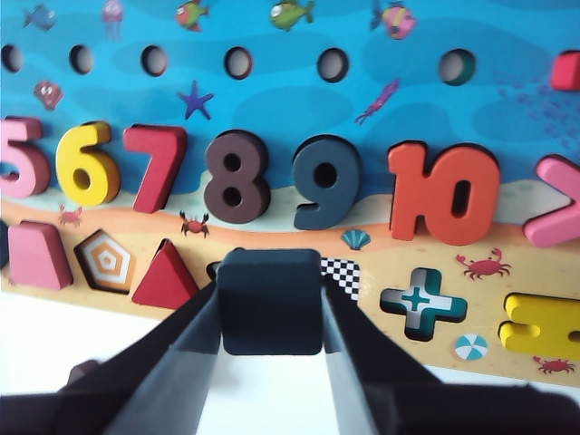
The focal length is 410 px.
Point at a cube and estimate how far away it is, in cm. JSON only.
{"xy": [270, 302], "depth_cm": 11.5}
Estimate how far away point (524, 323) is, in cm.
18.5
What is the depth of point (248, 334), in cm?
11.9
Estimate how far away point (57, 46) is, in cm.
20.9
